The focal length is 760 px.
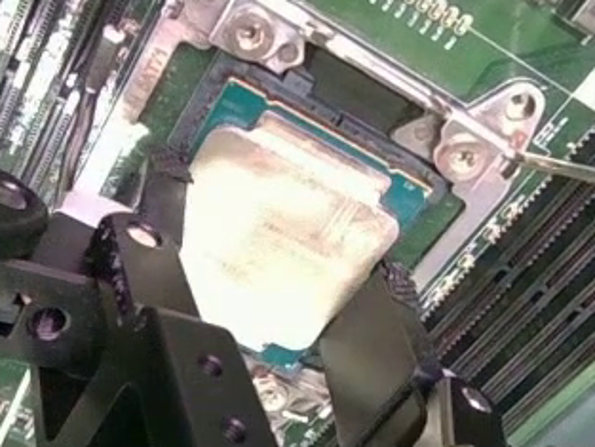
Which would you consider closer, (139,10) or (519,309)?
(139,10)

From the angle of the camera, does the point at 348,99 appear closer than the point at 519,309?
Yes

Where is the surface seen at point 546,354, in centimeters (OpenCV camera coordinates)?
(5.7, 3.0, 17.7)

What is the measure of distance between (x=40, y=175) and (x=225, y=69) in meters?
0.043

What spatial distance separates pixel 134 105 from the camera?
0.142 meters

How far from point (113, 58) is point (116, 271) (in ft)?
0.174

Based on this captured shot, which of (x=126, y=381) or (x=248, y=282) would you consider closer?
(x=126, y=381)

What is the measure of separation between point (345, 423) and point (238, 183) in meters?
0.048

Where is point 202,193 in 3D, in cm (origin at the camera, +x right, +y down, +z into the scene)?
(-1.8, -0.6, 14.3)

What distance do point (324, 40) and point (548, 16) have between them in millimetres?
40

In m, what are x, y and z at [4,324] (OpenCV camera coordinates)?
(-0.040, 0.014, 0.098)

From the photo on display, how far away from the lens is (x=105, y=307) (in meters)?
0.099

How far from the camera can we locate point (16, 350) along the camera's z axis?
98mm

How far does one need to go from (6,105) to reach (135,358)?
0.076 meters

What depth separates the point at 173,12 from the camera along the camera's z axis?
0.133 m

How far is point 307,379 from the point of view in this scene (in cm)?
17.4

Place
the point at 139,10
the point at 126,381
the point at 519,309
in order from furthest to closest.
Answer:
the point at 519,309 → the point at 139,10 → the point at 126,381

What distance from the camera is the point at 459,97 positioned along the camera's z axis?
0.480ft

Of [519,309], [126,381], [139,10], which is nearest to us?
[126,381]

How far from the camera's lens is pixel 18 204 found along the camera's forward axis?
0.101 m

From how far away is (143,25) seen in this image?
0.136 meters

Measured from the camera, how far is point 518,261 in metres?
0.163

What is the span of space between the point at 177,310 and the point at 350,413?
0.053 meters
